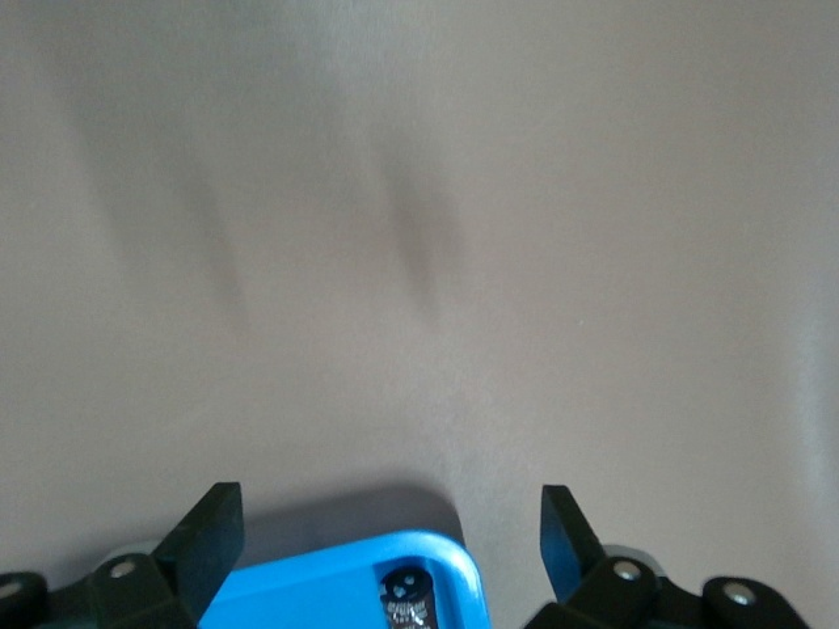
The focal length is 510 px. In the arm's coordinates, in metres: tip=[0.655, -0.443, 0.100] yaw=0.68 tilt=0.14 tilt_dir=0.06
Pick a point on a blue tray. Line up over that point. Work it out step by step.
Blue tray: at (324, 589)
Spot straight below the gripper: (380, 404)
Offset right in the image ≈ -0.035 m
Offset up in the image ≈ -0.107 m
Image right, in the arm's axes = (cos(yaw), sin(yaw)) = (cos(0.68), sin(0.68)) = (0.778, 0.629)
Image up, in the arm's axes = (-sin(yaw), cos(yaw)) = (-0.629, 0.778)
Move = offset right × image right + offset up × image up = -0.035 × (0.778, 0.629) + (-0.107) × (-0.629, 0.778) = (0.040, -0.105) m
Target = tip + move = (0.655, -0.443) + (0.040, -0.105) = (0.695, -0.548) m
Length of the move = √(0.040² + (-0.105)²) = 0.112 m
Already lined up (within 0.02 m)? 0.112 ≥ 0.02, so no
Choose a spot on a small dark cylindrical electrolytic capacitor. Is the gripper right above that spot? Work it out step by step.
Small dark cylindrical electrolytic capacitor: at (409, 586)
Spot straight below the gripper: (380, 404)
Offset right in the image ≈ 0.011 m
Offset up in the image ≈ -0.095 m
Image right, in the arm's axes = (cos(yaw), sin(yaw)) = (cos(0.68), sin(0.68)) = (0.778, 0.629)
Image up, in the arm's axes = (-sin(yaw), cos(yaw)) = (-0.629, 0.778)
Move = offset right × image right + offset up × image up = 0.011 × (0.778, 0.629) + (-0.095) × (-0.629, 0.778) = (0.068, -0.067) m
Target = tip + move = (0.655, -0.443) + (0.068, -0.067) = (0.723, -0.510) m
Length of the move = √(0.068² + (-0.067)²) = 0.095 m
Lined up (within 0.02 m)? 0.095 ≥ 0.02, so no
